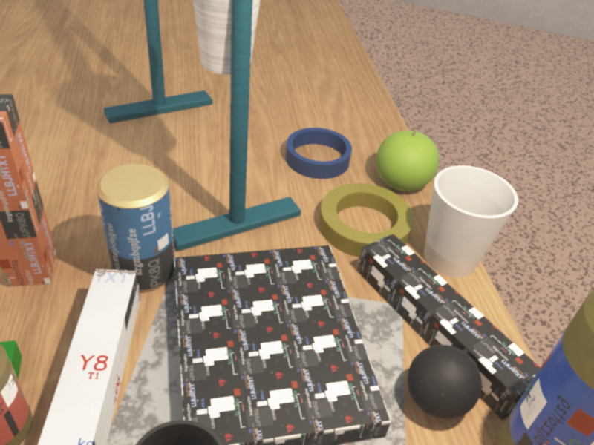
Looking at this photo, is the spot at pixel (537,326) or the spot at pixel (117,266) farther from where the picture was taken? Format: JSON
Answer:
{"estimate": "spot at pixel (537,326)"}
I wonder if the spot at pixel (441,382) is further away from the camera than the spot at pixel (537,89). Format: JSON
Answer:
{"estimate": false}
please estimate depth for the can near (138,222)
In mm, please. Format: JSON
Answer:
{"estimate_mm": 524}
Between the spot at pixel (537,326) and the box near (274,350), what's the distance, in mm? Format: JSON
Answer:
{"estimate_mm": 1146}
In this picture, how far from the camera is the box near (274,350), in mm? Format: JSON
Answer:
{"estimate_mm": 517}
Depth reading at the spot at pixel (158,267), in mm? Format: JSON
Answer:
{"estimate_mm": 574}
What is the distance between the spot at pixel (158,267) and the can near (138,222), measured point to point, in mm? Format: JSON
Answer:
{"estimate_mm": 68}
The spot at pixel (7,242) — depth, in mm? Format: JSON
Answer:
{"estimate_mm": 542}
